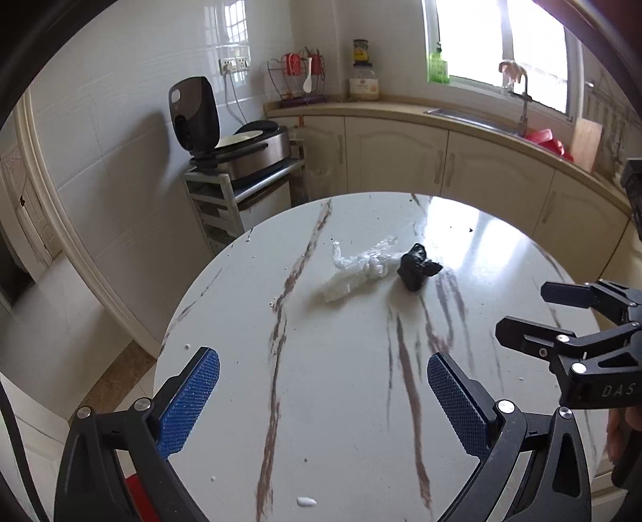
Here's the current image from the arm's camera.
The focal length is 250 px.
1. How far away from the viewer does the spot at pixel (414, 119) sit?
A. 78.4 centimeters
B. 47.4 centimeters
A.
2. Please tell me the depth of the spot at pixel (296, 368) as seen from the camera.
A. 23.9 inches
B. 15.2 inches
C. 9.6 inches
C.
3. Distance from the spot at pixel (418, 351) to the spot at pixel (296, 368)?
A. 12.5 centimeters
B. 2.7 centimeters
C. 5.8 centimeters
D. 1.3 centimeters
A.
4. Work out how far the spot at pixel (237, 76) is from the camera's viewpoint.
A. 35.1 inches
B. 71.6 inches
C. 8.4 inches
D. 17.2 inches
A.
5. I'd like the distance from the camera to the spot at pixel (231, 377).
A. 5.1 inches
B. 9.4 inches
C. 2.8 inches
B.
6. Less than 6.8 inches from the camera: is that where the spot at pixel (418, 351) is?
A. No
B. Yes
A.
